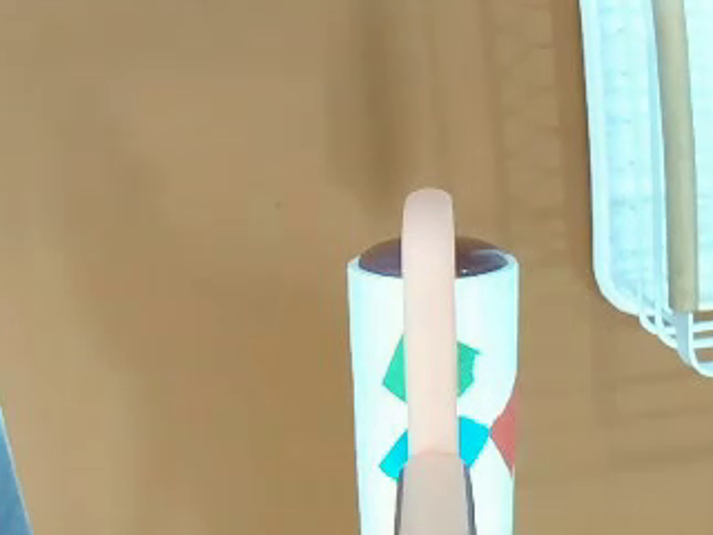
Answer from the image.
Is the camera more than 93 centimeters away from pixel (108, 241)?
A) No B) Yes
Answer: A
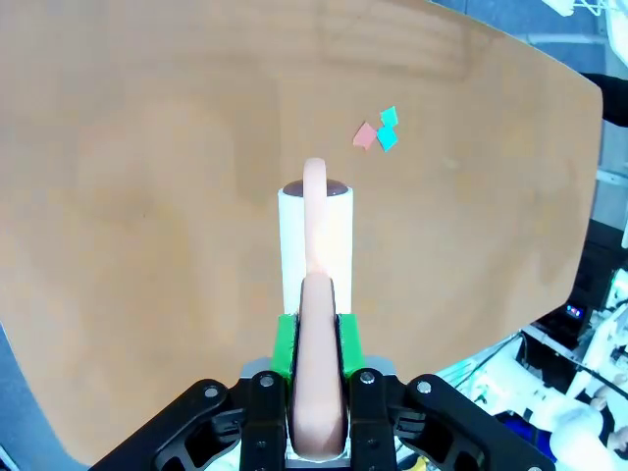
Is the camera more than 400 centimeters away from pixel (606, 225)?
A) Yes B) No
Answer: B
